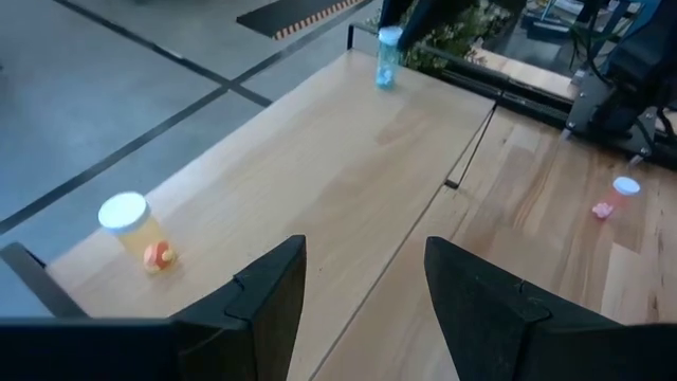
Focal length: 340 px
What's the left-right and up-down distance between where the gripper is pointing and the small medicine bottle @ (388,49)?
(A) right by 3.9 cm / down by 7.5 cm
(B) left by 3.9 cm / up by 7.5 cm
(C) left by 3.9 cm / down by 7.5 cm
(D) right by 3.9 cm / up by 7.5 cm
(D)
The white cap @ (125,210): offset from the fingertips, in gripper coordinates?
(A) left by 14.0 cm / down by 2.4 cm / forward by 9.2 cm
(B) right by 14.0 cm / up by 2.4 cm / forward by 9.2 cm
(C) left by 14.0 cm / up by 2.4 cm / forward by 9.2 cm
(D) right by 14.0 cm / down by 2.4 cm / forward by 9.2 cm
(A)
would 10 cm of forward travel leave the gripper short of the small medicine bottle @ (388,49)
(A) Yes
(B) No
(A)
